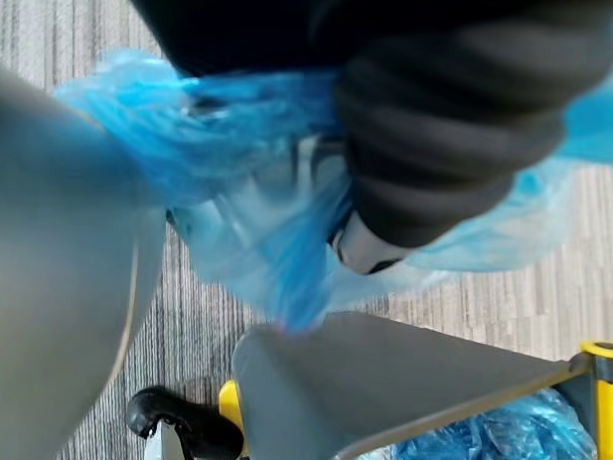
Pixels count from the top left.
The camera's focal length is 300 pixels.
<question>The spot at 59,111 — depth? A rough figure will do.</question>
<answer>The camera is 3 in from the spot at 59,111.</answer>
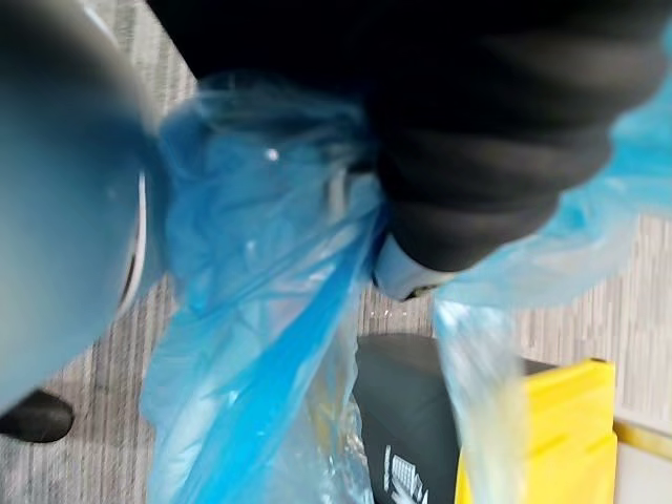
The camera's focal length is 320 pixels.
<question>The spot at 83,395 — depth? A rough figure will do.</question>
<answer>The camera is 19 in from the spot at 83,395.</answer>
